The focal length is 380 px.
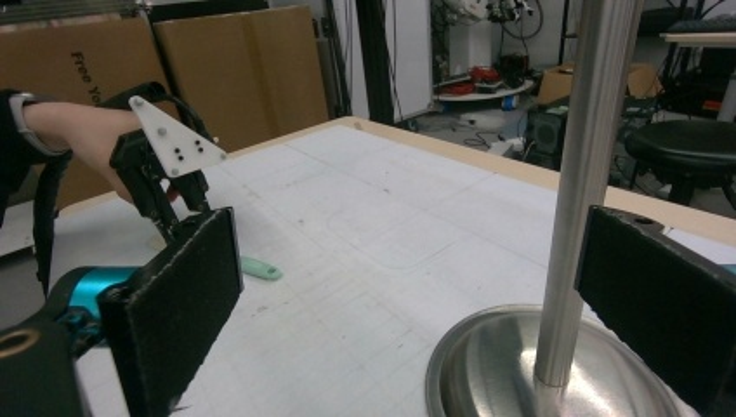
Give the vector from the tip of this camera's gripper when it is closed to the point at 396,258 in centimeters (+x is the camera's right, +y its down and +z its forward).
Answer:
(1.9, 4.1, 25.1)

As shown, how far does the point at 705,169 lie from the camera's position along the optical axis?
0.92 metres

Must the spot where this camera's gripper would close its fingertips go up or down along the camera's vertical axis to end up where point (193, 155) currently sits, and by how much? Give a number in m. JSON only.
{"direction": "up", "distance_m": 0.054}

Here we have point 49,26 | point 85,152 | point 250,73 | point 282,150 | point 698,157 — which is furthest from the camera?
point 250,73

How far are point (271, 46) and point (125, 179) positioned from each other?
1.89 m

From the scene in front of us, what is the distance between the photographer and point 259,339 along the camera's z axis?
29.2cm

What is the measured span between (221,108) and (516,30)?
2761mm

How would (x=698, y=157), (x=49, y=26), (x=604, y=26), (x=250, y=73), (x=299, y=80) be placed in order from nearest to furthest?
(x=604, y=26) → (x=698, y=157) → (x=49, y=26) → (x=250, y=73) → (x=299, y=80)

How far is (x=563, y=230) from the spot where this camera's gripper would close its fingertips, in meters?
0.11

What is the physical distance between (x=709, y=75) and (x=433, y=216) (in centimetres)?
275.9

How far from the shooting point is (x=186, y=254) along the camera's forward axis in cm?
6.8

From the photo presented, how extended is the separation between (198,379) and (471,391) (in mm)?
186

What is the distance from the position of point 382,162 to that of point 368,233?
19.9 cm

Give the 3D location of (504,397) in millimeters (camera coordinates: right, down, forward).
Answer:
(81, 111, 221)

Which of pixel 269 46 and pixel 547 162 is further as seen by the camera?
pixel 269 46

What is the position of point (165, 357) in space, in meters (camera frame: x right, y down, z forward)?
(-0.033, 0.025, 0.062)

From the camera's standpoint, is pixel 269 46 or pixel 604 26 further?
pixel 269 46

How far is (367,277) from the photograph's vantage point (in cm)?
34.3

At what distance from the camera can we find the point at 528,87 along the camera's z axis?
3.16 m

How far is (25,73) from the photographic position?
152.1 centimetres

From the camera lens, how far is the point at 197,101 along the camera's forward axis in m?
1.89

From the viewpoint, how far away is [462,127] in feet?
9.12

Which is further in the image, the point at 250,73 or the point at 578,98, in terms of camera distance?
the point at 250,73

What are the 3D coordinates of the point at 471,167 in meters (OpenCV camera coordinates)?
(0.144, -0.056, 0.522)

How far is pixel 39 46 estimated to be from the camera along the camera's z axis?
153.1 cm

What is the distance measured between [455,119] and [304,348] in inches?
115.46

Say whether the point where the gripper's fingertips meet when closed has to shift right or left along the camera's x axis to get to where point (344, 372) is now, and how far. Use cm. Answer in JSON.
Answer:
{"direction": "left", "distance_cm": 2.4}
